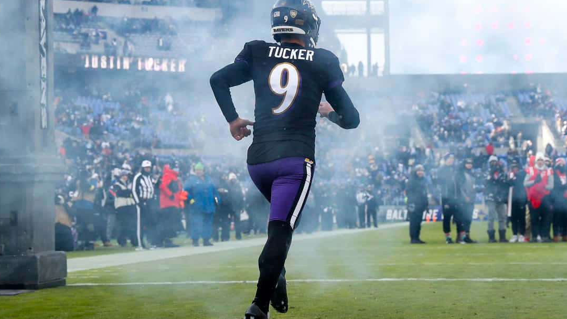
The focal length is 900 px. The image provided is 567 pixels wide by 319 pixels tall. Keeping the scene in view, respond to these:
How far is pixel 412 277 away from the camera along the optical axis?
29.1 ft

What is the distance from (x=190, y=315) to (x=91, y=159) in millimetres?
21264

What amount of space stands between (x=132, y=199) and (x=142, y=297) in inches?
399

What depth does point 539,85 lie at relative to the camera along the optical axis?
43.4 metres

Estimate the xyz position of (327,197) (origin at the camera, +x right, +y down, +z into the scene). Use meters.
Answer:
(1.27, 1.11, 26.32)

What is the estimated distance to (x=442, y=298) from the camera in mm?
6815

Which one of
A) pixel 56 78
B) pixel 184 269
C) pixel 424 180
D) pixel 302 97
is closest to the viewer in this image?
pixel 302 97

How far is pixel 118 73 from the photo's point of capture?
1574 inches

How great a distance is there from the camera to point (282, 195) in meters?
4.59

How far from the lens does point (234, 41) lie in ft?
89.3

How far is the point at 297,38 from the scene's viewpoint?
191 inches

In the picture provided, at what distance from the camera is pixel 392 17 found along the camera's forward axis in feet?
111

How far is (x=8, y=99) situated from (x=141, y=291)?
2.33 metres

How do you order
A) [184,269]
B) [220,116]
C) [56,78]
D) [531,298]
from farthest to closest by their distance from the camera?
[56,78] > [220,116] > [184,269] > [531,298]

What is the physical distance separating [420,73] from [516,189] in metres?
19.4

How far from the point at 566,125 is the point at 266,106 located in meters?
38.7

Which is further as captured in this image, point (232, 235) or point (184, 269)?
point (232, 235)

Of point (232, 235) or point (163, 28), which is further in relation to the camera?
point (163, 28)

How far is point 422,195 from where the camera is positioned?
669 inches

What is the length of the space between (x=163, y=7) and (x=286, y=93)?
41803 millimetres

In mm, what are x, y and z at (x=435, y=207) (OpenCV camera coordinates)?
(5189, 1637, 30931)

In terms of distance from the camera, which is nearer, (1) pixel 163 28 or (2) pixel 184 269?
(2) pixel 184 269

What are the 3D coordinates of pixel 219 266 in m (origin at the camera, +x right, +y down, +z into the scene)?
(-0.79, 1.32, 11.16)
